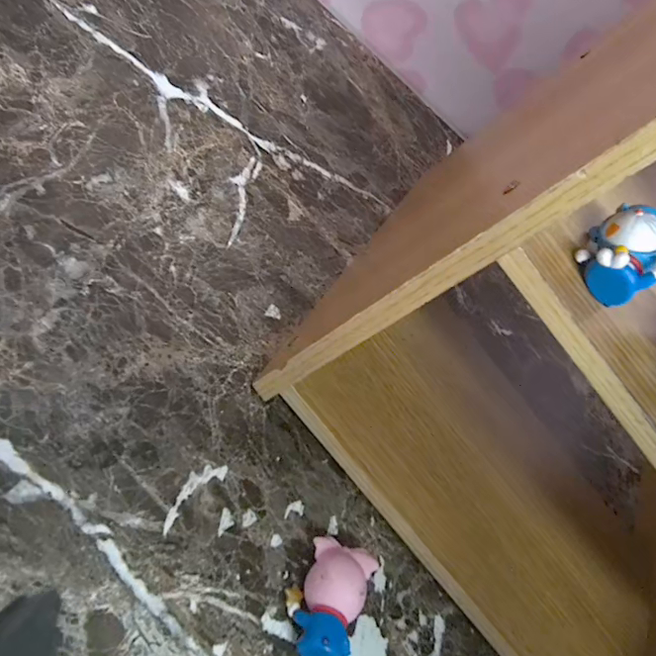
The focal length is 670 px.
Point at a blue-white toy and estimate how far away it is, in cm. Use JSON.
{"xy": [631, 256], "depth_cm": 26.5}
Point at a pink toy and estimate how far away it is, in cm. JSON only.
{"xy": [341, 573], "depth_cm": 31.1}
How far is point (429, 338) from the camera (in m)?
0.434
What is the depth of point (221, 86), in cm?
43.7
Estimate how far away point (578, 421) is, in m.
0.553
